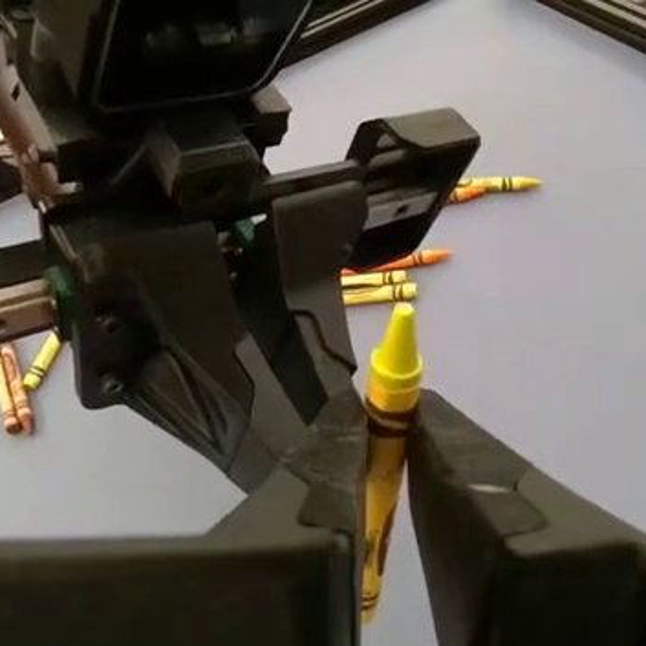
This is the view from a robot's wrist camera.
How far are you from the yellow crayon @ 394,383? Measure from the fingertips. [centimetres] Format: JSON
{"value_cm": 1.5}
